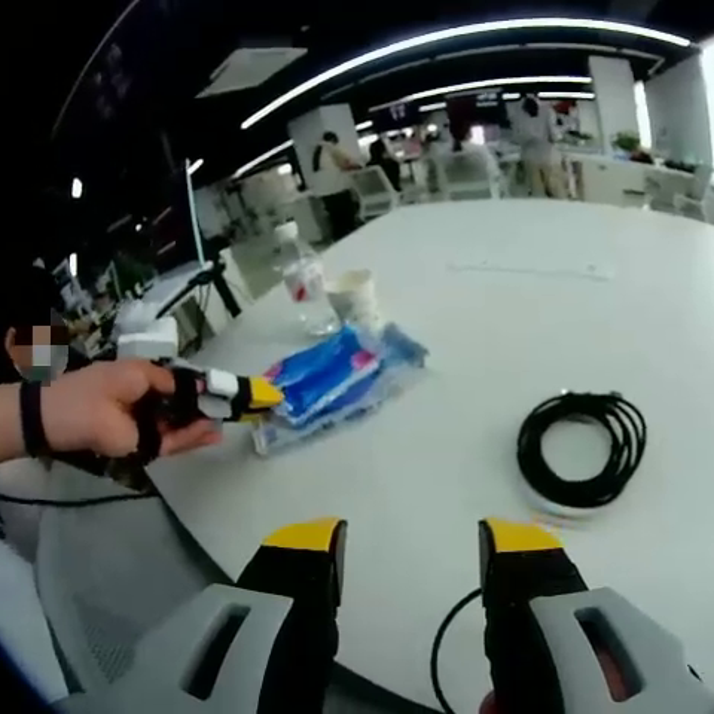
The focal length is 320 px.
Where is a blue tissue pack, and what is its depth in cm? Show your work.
Position in the image: (341, 378)
Endpoints: (259, 421), (413, 339)
Size in pixels = sqrt((413 - 259)**2 + (421 - 339)**2) = 174 px
Real size ~ 19.8 cm
Depth = focal length * real size / size in pixels = 320 * 19.8 / 174 = 36.4 cm
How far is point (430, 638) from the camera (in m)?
0.150
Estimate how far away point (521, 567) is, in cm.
7.0
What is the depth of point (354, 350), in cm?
37.6
